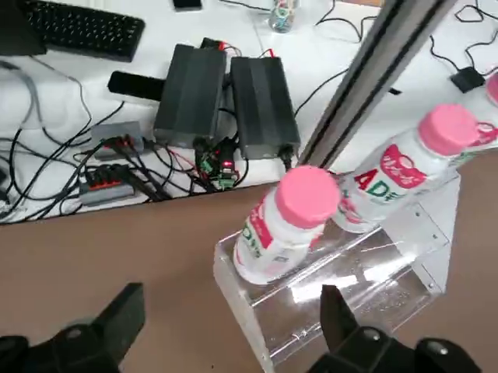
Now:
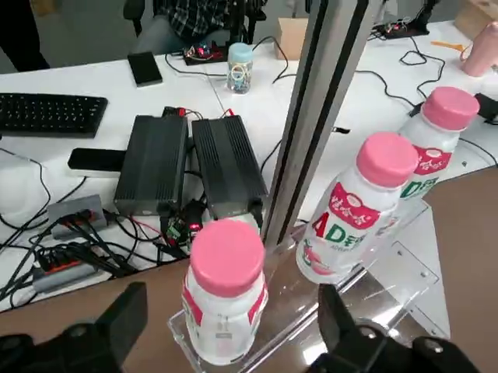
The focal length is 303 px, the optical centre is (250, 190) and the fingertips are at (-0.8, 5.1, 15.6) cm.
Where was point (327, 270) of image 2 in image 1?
[360, 219]
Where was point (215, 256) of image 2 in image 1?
[300, 195]
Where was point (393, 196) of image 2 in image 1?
[443, 163]
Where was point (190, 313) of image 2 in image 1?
[253, 238]
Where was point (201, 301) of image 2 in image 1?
[274, 229]
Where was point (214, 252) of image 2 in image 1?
[299, 191]
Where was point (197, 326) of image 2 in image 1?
[260, 249]
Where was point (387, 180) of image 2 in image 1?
[444, 149]
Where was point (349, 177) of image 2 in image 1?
[407, 141]
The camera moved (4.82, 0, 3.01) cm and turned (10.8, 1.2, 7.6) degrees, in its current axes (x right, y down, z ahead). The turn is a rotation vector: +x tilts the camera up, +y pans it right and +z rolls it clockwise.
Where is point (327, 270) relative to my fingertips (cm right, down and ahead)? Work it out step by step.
Match in image 1: (360, 219)
Lens distortion: small
With the camera's turn undone = (360, 219) rotated by (-10.8, -1.2, -7.6) degrees = (363, 263)
Shift in x = 363 - 327 = 36 px
Pixels from centre = 363 - 250 = 113 px
Depth = (focal length * move right - pixels from centre * move ahead) / shift = (303 * 4.82 - 113 * 3.01) / 36 = (1460.46 - 340.13) / 36 = 1120.33 / 36 = 31.1 cm
Right of the camera = (x - centre x) * depth / focal length = (327 - 250) * 31.1 / 303 = 7.9 cm
Down from the camera = (y - centre y) * depth / focal length = (270 - 190) * 31.1 / 303 = 8.2 cm
Offset = (right, down, depth) - fingertips = (7.9, 8.2, 31.1) - (-0.8, 5.1, 15.6) = (8.7, 3.1, 15.5) cm
Between the fingers? no
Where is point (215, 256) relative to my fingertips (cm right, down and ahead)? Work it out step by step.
Match in image 1: (300, 195)
Lens distortion: small
With the camera's turn undone = (300, 195) rotated by (-10.8, -1.2, -7.6) degrees = (298, 246)
Shift in x = 298 - 215 = 83 px
Pixels from centre = 298 - 250 = 48 px
Depth = (focal length * move right - pixels from centre * move ahead) / shift = (303 * 4.82 - 48 * 3.01) / 83 = (1460.46 - 144.48) / 83 = 1315.98 / 83 = 15.9 cm
Right of the camera = (x - centre x) * depth / focal length = (215 - 250) * 15.9 / 303 = -1.8 cm
Down from the camera = (y - centre y) * depth / focal length = (256 - 190) * 15.9 / 303 = 3.5 cm
Offset = (right, down, depth) - fingertips = (-1.8, 3.5, 15.9) - (-0.8, 5.1, 15.6) = (-1.0, -1.6, 0.3) cm
Between the fingers? maybe
